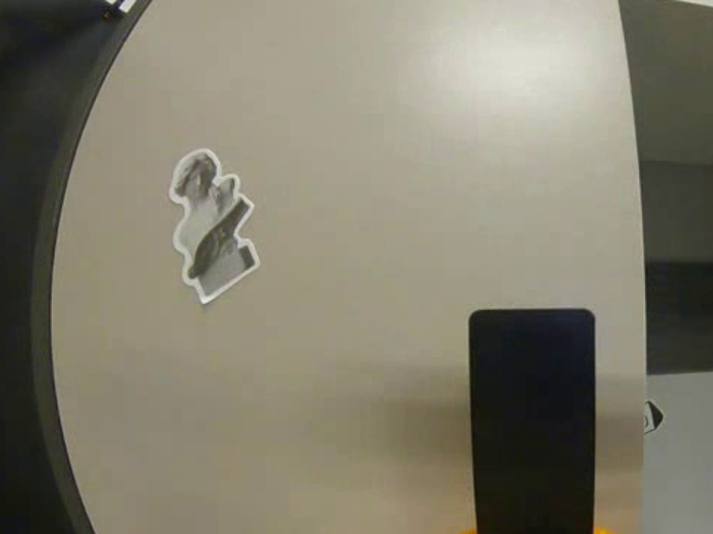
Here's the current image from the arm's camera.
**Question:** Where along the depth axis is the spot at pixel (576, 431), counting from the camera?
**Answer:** 0.089 m

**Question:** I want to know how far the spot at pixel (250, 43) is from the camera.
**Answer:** 0.175 m

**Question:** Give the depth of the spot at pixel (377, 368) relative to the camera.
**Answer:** 0.137 m

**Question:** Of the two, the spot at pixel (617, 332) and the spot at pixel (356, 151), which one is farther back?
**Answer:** the spot at pixel (356, 151)

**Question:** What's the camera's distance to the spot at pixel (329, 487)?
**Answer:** 0.137 m

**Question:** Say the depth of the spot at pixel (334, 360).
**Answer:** 0.141 m

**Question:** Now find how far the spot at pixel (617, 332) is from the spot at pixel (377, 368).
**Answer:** 0.072 m

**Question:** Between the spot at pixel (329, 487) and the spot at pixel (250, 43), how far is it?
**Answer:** 0.188 m

